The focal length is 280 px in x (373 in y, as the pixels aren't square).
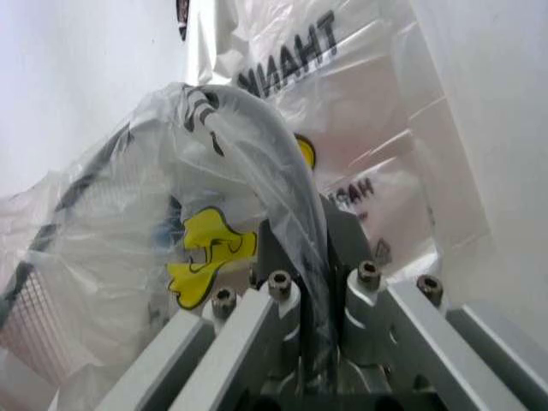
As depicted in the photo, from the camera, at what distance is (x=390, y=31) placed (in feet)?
0.907

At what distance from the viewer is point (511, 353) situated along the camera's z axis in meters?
0.061

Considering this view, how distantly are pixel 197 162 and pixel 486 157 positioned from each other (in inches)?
12.28

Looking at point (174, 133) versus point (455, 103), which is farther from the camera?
point (455, 103)

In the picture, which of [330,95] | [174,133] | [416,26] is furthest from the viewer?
[330,95]

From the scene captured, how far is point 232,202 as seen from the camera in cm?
14.9

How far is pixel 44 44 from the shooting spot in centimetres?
46.2

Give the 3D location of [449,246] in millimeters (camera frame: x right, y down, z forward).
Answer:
(212, 35, 330)

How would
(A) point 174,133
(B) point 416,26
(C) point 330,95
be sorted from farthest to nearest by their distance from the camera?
(C) point 330,95, (B) point 416,26, (A) point 174,133

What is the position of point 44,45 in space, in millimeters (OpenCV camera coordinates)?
(-377, -201, 462)

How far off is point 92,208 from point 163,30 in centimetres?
27.8

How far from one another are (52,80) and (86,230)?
43.2 cm

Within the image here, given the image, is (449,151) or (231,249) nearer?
(231,249)

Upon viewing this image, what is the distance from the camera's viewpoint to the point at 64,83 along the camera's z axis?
1.544 ft

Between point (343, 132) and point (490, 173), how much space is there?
0.160 meters

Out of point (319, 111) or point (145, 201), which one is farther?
point (319, 111)

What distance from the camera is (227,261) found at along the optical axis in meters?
0.158

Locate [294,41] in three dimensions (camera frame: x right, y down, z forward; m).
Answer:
(0.026, -0.141, 0.317)

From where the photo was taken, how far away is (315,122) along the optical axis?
13.30 inches

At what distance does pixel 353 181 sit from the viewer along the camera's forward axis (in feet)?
1.128

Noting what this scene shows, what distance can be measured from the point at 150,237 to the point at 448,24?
315mm

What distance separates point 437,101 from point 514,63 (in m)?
0.070

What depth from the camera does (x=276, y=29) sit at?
322mm
